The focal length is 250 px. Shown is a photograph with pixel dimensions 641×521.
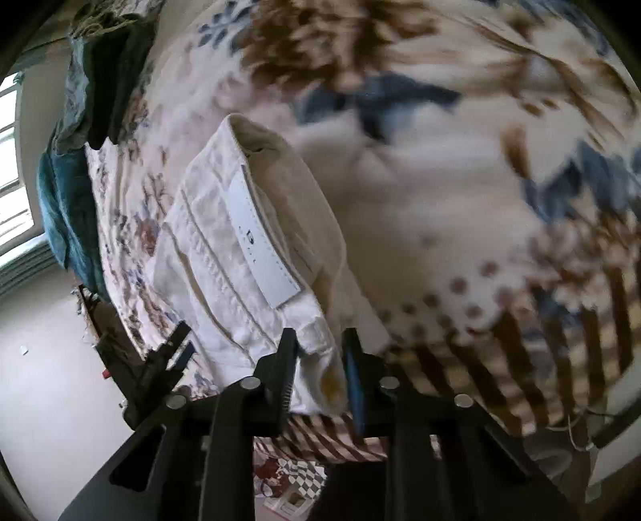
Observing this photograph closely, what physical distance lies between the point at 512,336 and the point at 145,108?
60.9cm

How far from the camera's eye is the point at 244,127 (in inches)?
4.71

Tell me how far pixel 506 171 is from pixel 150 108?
0.507 m

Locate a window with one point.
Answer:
(12, 179)

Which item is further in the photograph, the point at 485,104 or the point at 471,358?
the point at 471,358

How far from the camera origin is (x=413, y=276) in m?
0.180

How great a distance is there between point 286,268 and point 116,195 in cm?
62.7

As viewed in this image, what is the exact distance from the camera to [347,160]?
177mm

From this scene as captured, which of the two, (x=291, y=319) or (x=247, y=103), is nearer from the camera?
(x=291, y=319)

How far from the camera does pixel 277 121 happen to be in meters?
0.193

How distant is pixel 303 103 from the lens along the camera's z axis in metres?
0.175

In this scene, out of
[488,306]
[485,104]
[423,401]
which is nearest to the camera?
[423,401]

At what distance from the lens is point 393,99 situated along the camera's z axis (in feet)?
0.469

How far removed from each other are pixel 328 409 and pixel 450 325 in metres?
0.117

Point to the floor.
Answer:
(48, 381)

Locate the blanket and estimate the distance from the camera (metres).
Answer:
(481,200), 0.138 metres

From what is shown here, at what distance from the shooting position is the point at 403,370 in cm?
20.8

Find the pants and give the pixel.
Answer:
(240,249)

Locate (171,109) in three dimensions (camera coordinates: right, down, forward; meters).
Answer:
(-0.215, -0.242, 0.257)

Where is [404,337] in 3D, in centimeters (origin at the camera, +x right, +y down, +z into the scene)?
(7.6, 5.6, 19.9)

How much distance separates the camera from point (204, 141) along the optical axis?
241 millimetres
